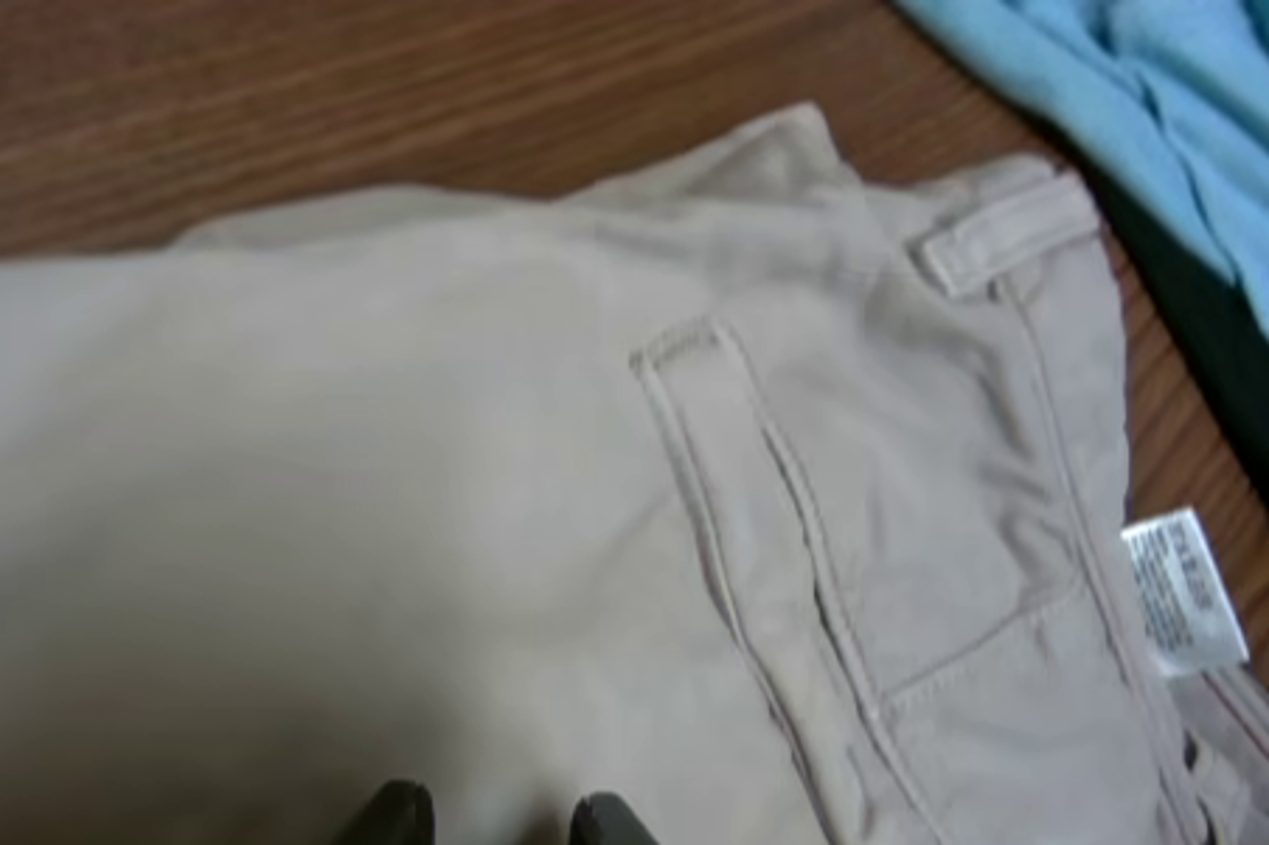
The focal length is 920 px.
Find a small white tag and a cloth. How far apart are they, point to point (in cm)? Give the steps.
Small white tag: pixel (1194, 630), depth ≈ 23.6 cm
Cloth: pixel (1225, 99), depth ≈ 29.5 cm
Gap across the image ≈ 17.4 cm
Depth gap = 29.5 − 23.6 = 5.9 cm
Distance = √(gap across the image² + depth gap²) = √(17.4² + 5.9²) = 18.4 cm
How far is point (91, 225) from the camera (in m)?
0.17
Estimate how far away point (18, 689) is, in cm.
14.7
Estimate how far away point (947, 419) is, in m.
0.22
